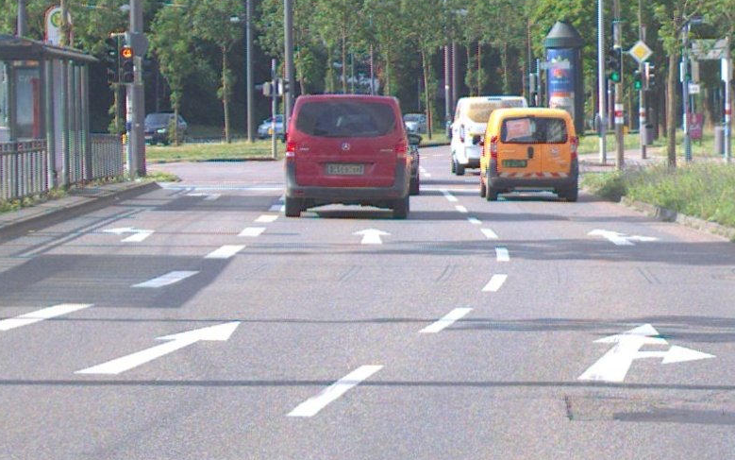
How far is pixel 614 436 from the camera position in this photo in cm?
1584

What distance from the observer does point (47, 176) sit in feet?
158

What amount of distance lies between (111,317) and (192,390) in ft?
20.4

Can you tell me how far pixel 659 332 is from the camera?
887 inches

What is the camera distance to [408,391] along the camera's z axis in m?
17.9

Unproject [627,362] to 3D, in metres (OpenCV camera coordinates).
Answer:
(1.60, 0.81, 19.83)

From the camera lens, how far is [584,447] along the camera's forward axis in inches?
603

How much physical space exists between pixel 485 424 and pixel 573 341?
5.30 meters

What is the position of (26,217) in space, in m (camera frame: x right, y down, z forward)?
(-4.31, -0.15, 41.06)

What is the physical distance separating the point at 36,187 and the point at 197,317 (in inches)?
896

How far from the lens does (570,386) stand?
18218mm

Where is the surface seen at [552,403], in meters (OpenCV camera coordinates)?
(0.98, 0.92, 17.18)

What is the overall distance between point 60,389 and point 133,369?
161 centimetres

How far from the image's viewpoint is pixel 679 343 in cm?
2159

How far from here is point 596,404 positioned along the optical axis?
17373mm

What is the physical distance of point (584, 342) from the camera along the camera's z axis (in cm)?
2123
